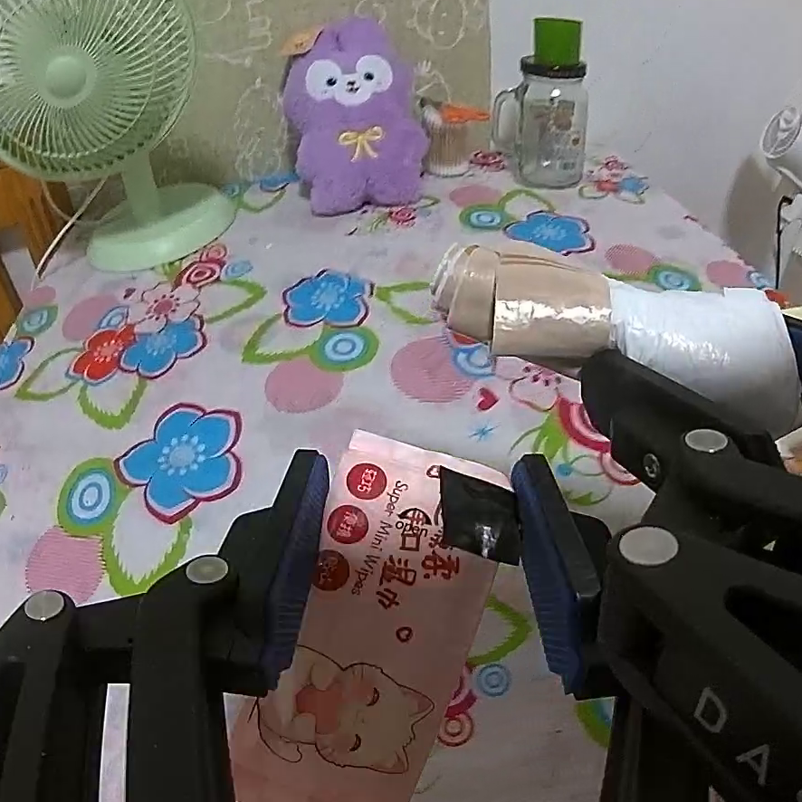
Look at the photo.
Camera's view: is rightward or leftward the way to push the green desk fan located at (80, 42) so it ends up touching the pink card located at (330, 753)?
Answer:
rightward
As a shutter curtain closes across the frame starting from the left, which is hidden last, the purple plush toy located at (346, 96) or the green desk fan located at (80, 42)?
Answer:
the purple plush toy
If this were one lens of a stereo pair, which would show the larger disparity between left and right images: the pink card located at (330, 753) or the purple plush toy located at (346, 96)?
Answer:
the pink card
